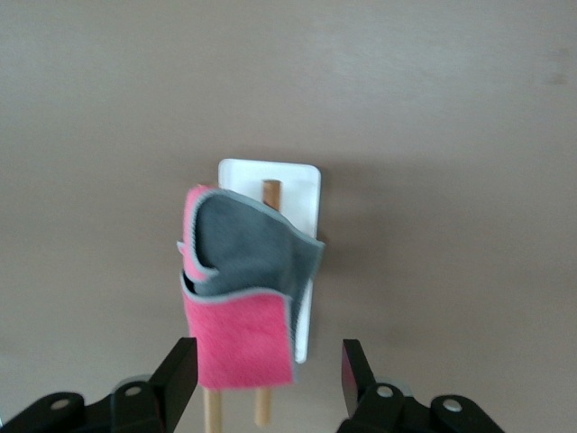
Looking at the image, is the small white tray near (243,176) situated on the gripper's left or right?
Left
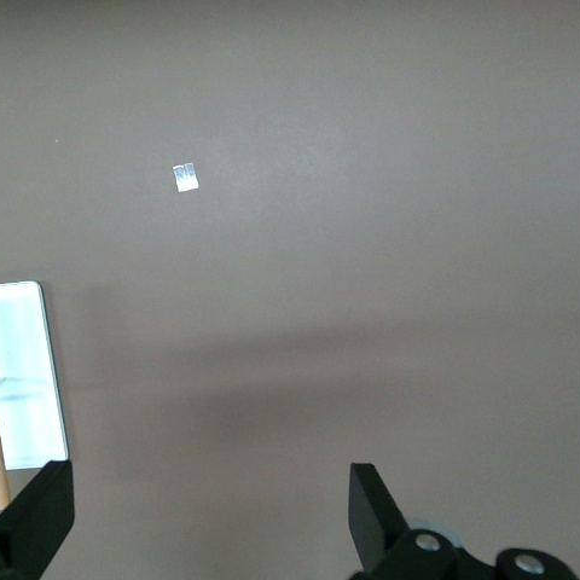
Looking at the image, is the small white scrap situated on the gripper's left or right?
Left
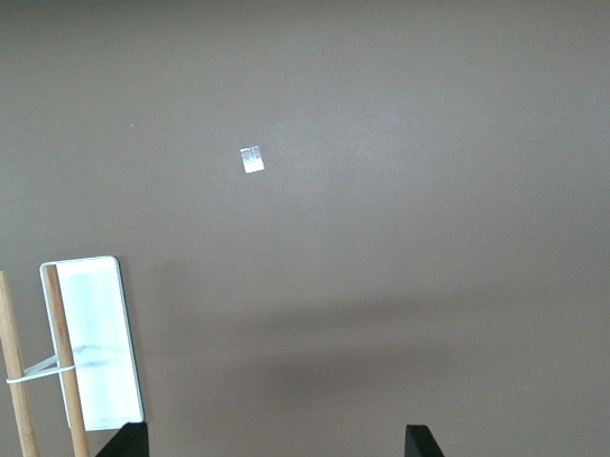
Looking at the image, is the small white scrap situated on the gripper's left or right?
Left
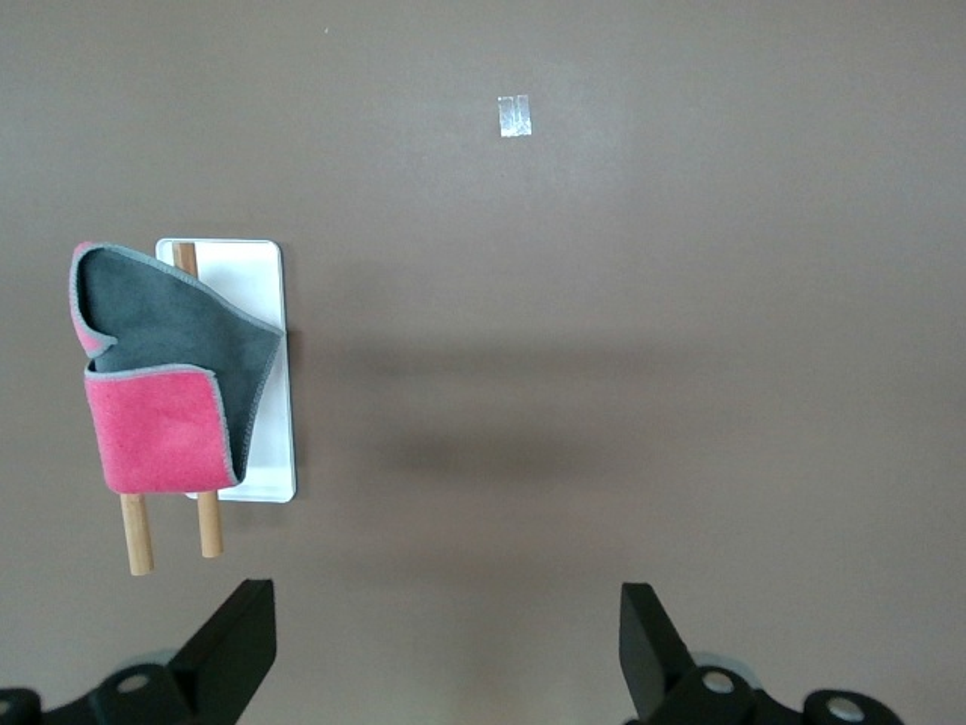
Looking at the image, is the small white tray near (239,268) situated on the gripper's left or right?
Left
